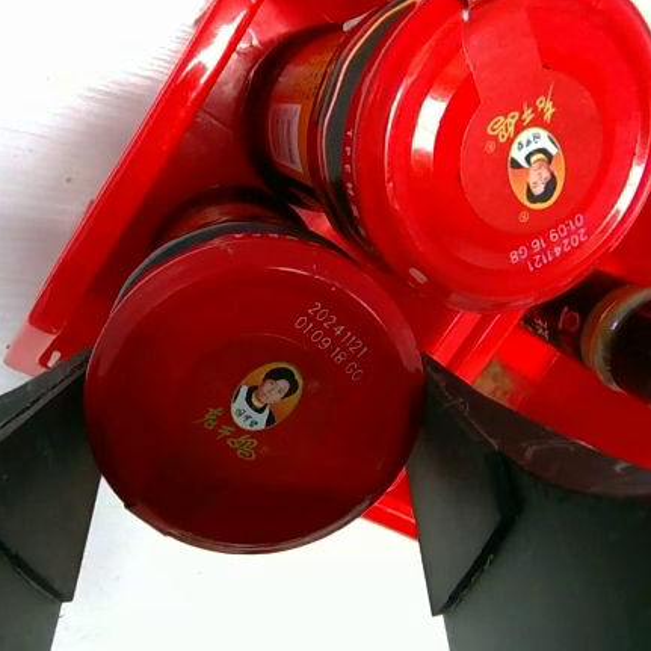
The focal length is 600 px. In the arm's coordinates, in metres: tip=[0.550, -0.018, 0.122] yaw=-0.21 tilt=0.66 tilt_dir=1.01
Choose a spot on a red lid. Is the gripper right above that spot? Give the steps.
Red lid: at (252, 319)
Where the gripper would land: (255, 360)
Error right in the image ~ -0.008 m
Error up in the image ~ 0.023 m
Image right, in the arm's axes = (cos(yaw), sin(yaw)) = (cos(-0.21), sin(-0.21)) = (0.978, -0.208)
Image up, in the arm's axes = (-sin(yaw), cos(yaw)) = (0.208, 0.978)
Move = error right * image right + error up * image up = -0.008 * (0.978, -0.208) + 0.023 * (0.208, 0.978) = (-0.003, 0.024) m
New position = tip + move = (0.550, -0.018) + (-0.003, 0.024) = (0.547, 0.006) m
Length of the move = sqrt((-0.003)**2 + 0.024**2) = 0.024 m
Lined up (within 0.02 m)? 0.024 >= 0.02, so no
